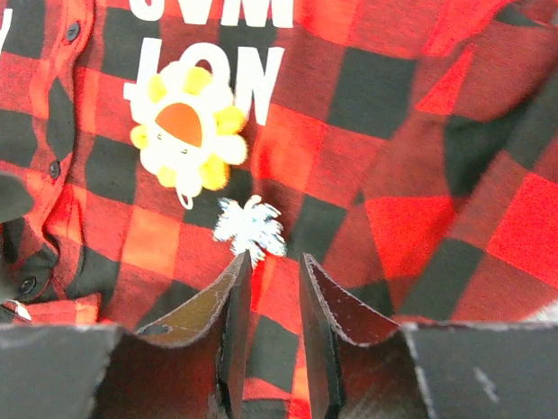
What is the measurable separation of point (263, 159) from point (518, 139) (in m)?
0.115

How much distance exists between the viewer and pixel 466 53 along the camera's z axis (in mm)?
148

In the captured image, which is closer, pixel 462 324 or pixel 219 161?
pixel 462 324

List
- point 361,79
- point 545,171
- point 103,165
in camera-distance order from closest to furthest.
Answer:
1. point 545,171
2. point 361,79
3. point 103,165

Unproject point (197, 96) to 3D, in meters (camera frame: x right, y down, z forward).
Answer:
(-0.041, -0.057, 0.178)

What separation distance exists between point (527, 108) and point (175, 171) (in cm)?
16.5

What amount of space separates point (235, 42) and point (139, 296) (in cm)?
15.7

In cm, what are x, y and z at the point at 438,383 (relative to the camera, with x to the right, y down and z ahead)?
(1.4, 1.6, 3.1)

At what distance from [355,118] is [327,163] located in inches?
1.00

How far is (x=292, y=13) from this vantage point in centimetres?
16.9

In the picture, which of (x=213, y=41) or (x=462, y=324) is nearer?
(x=462, y=324)

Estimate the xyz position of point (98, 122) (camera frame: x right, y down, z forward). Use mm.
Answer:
(-112, -54, 217)

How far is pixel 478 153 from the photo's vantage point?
5.94 inches

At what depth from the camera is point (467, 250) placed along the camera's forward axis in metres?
0.153

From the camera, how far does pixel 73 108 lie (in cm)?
21.9

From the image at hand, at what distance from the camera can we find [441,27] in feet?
0.504

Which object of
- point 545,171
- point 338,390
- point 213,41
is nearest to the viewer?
point 338,390

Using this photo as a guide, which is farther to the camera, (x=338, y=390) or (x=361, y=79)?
(x=361, y=79)

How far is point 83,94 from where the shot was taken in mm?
217

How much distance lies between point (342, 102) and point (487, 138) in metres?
0.066

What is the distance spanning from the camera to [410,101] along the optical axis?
0.523 ft

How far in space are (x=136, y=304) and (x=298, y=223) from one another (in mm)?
114

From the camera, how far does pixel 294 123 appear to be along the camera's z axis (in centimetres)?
17.9
